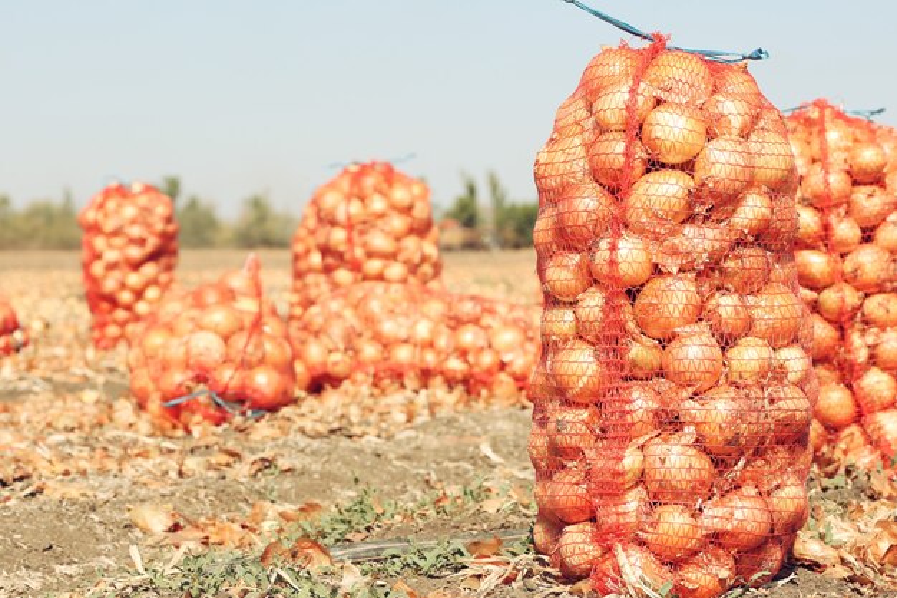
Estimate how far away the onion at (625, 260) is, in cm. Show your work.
Edge pixels: (589, 260), (653, 260)
Physical size ~ 19.3 cm
Size in the image = 653 - 589 = 64 px
Focal length ~ 1120 px
Distance = focal length * physical size / size in the image = 1120 * 19.3 / 64 = 337.8 cm
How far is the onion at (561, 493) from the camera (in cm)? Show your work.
Edge pixels: (536, 497), (591, 497)
Physical size ~ 17.4 cm
Size in the image = 591 - 536 = 55 px
Distance = focal length * physical size / size in the image = 1120 * 17.4 / 55 = 354.3 cm
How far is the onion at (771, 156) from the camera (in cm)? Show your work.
Edge pixels: (772, 131), (773, 190)
Physical size ~ 18.7 cm
Size in the image = sqrt((773 - 772)**2 + (190 - 131)**2) = 59 px
Distance = focal length * physical size / size in the image = 1120 * 18.7 / 59 = 355.0 cm
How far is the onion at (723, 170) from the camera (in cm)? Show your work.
Edge pixels: (723, 137), (723, 202)
Physical size ~ 20.1 cm
Size in the image = 202 - 137 = 65 px
Distance = focal length * physical size / size in the image = 1120 * 20.1 / 65 = 346.3 cm
